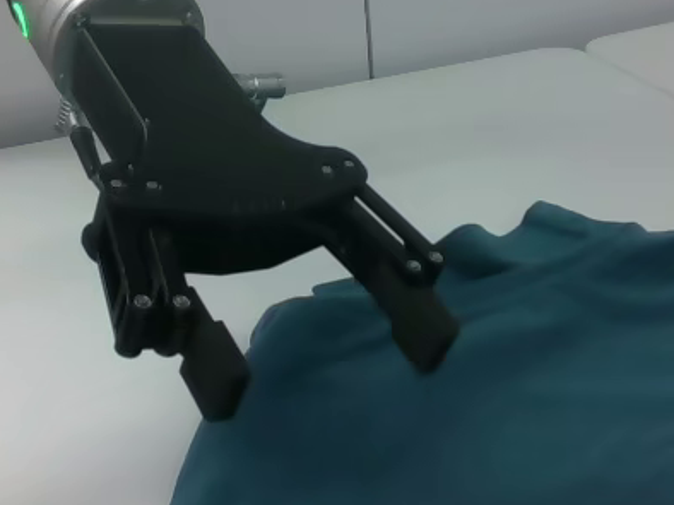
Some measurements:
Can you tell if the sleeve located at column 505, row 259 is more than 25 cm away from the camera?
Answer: yes
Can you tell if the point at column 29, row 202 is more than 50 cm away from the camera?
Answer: yes
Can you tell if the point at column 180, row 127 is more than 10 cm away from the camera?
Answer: yes
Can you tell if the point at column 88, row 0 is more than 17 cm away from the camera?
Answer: yes
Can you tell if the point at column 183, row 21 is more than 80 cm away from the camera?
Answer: no
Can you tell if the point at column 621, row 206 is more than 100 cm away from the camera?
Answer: no
